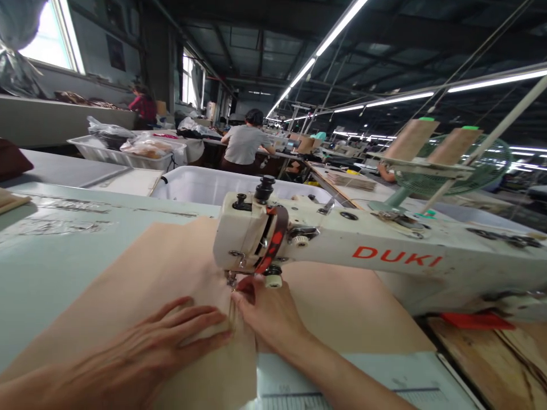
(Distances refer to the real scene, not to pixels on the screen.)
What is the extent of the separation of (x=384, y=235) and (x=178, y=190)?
1.04 meters

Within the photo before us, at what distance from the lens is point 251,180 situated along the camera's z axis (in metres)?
1.18

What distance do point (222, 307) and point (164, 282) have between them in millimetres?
106

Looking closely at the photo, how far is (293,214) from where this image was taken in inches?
7.34

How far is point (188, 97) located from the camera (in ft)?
20.23

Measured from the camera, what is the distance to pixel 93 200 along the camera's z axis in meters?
0.41

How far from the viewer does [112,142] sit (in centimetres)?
117.3

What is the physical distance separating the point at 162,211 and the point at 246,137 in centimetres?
137.0

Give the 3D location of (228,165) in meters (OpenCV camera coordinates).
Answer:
(-0.479, -0.546, 1.786)

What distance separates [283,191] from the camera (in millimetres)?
1232

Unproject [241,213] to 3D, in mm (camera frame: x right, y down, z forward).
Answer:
(-32, 11, 171)

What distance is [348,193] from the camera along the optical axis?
53.28 inches

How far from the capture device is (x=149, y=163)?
120.1 centimetres

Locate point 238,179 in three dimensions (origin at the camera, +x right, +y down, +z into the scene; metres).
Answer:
(-0.239, -0.228, 1.163)

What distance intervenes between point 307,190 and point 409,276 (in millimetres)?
942

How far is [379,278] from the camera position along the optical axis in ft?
1.13
